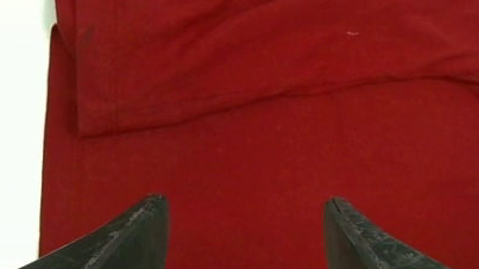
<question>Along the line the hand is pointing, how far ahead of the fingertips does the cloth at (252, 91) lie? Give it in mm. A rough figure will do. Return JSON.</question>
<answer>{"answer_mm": 176}</answer>
